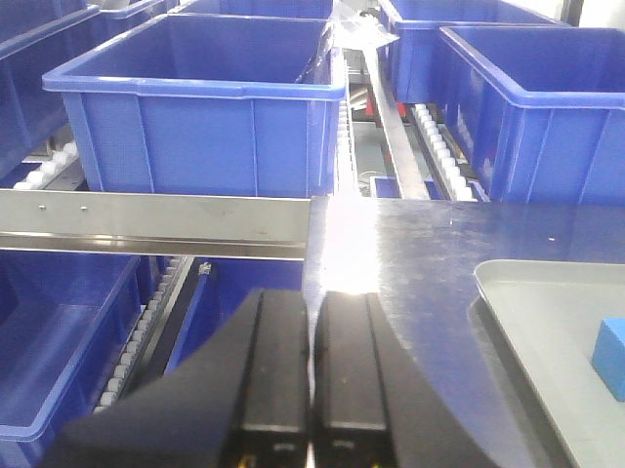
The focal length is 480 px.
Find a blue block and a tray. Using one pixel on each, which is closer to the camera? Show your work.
Blue block: at (612, 357), depth ~ 29.5 cm
Tray: at (532, 322), depth ~ 36.7 cm
Comparison: 29.5 < 36.7
Answer: blue block
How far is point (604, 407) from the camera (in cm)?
29.1
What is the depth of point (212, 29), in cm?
95.5
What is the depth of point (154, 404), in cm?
7.0
